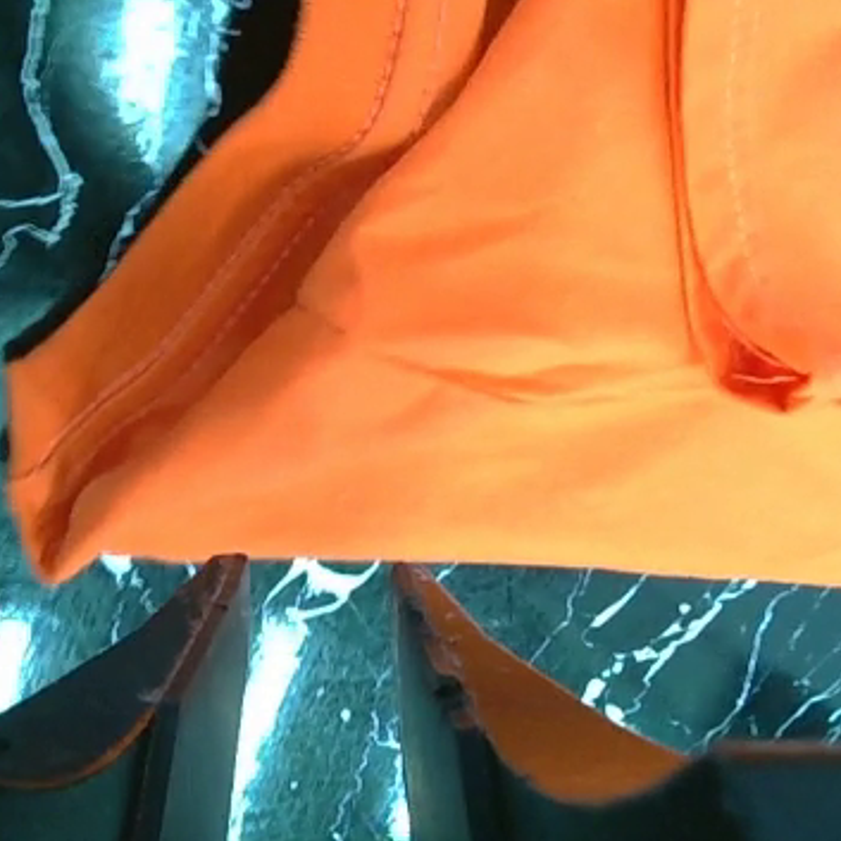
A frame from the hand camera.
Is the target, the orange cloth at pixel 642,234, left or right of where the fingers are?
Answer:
right
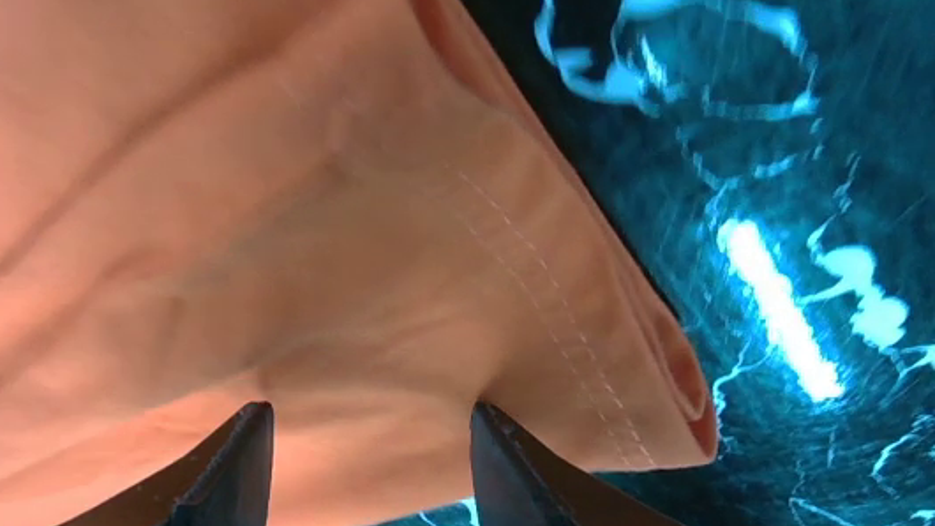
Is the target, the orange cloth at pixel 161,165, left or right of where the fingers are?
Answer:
left
